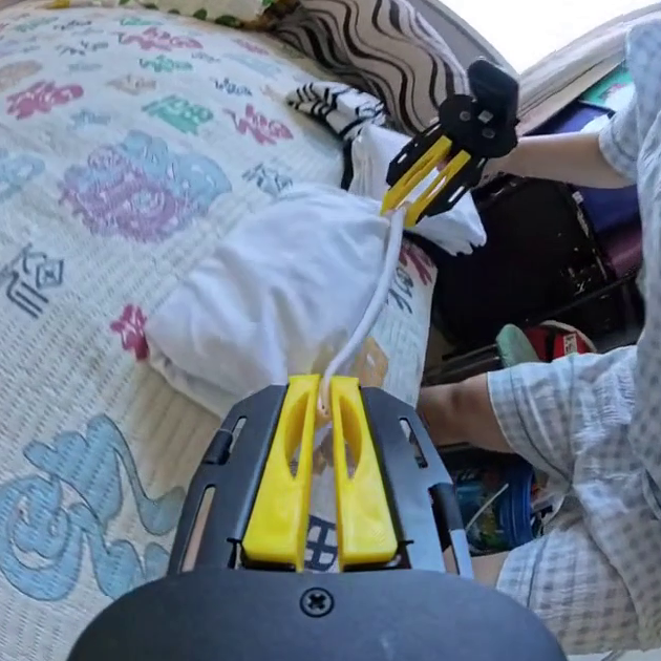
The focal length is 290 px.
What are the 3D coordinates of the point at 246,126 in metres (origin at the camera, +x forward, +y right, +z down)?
(0.401, -0.130, -0.328)

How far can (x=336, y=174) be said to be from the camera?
1.578 feet

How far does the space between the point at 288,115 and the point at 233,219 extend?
343 millimetres

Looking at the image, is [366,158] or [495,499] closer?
[366,158]

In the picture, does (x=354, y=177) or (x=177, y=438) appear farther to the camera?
(x=354, y=177)

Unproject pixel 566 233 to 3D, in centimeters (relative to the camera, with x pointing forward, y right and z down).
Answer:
(82.4, 82.2, -36.9)

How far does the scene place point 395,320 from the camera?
1.310 feet

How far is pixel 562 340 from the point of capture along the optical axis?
0.89 meters

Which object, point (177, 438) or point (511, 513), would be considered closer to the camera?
point (177, 438)

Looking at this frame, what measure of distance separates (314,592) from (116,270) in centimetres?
26.4

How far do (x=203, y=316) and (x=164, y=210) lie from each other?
148 mm

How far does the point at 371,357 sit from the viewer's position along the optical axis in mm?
342

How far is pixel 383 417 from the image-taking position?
9.5 cm

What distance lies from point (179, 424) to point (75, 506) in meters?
0.10

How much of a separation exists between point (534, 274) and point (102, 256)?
122.2cm

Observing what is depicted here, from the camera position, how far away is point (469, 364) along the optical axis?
793 mm

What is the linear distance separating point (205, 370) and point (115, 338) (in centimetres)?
7.8

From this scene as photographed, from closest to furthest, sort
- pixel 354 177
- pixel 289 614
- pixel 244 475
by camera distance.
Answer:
pixel 289 614, pixel 244 475, pixel 354 177

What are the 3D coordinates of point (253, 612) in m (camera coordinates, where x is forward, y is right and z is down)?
(0.036, -0.014, 0.050)

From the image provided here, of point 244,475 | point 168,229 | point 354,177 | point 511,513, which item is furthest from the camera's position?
point 511,513

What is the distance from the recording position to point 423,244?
1.831 ft

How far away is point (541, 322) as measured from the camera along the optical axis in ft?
3.25

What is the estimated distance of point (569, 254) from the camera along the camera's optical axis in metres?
0.86
